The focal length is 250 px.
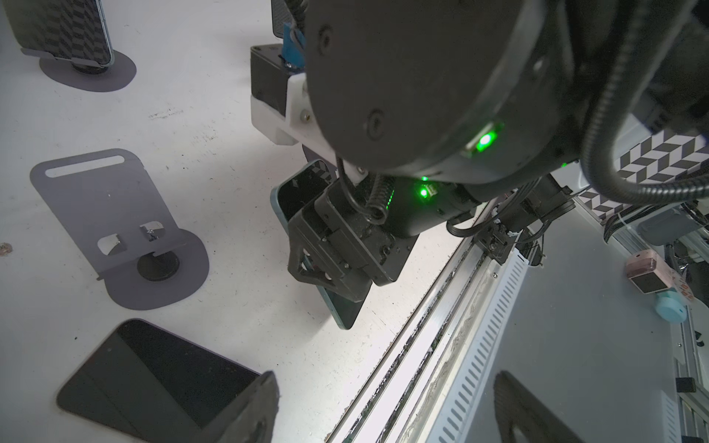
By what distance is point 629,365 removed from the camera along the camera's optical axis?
1.582 ft

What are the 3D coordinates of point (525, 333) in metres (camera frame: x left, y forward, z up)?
(-0.254, 0.420, -0.154)

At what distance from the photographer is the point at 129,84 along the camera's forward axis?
336 millimetres

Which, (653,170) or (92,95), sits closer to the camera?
(92,95)

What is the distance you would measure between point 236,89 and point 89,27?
154mm

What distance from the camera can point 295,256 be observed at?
195mm

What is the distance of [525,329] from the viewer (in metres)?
0.423

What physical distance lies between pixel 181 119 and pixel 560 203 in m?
0.594

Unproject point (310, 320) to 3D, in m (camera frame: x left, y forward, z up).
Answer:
(0.077, 0.300, -0.098)

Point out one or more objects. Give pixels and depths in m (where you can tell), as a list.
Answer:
- teal phone [303, 188]
- bench [229, 114]: 0.378 m
- empty stand [115, 230]: 0.209 m

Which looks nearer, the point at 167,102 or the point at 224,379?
the point at 224,379

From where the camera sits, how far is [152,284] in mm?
255

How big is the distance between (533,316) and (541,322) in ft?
0.059

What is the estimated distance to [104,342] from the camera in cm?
22.3

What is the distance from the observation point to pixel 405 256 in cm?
16.8

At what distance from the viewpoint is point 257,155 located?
14.44 inches

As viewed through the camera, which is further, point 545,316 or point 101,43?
point 545,316

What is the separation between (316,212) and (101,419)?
25.7cm
